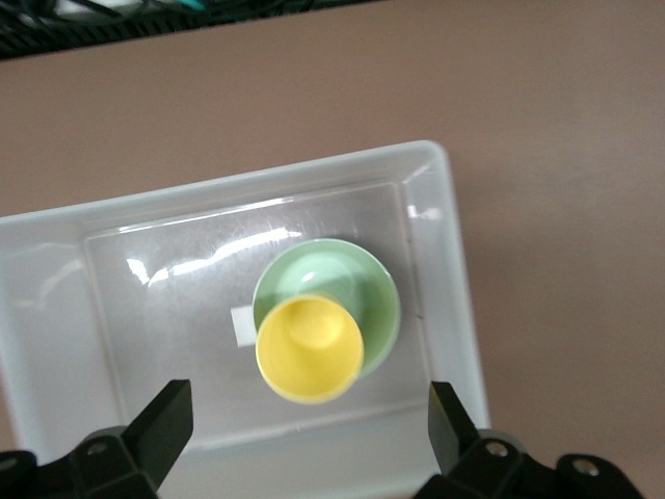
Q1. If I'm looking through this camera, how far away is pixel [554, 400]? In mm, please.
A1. about 388 millimetres

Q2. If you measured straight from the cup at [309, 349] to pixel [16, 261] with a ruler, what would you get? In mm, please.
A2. about 234 millimetres

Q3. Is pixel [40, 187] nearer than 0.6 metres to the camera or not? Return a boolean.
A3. true

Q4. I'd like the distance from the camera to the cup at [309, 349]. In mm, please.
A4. about 353 millimetres

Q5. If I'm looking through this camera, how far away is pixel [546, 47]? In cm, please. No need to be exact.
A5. about 37 centimetres

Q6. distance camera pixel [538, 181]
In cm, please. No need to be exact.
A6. about 37 centimetres

